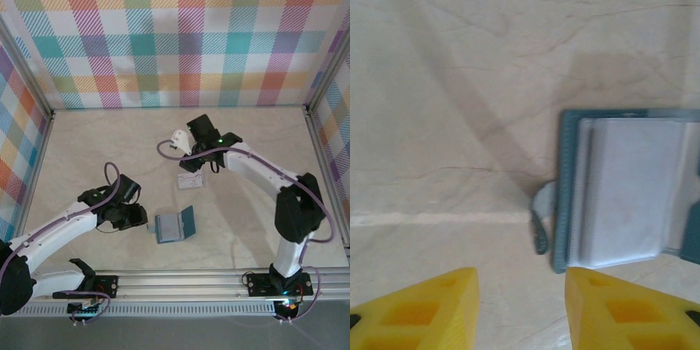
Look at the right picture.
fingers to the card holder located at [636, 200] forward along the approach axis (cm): 8.8
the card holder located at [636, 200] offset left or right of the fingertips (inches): 2.8 to the right
